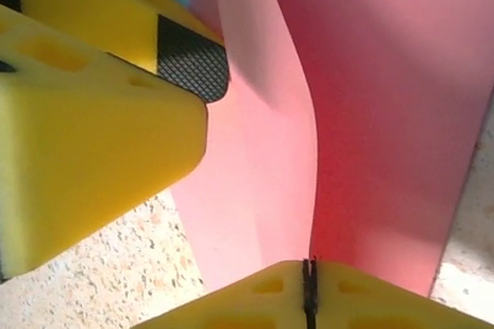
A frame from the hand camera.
**For alignment with the plane @ 401,54, is a rightward move of the end effector required? Answer yes or no.**
Yes.

**After going 80 millimeters forward, am I still short of the plane @ 401,54? Answer yes or no.**
No.

**What's the vertical misalignment between the gripper heading and the plane @ 401,54, seen in the wrist cam (mm)? Leave out the unit. Positive means down.**
-36

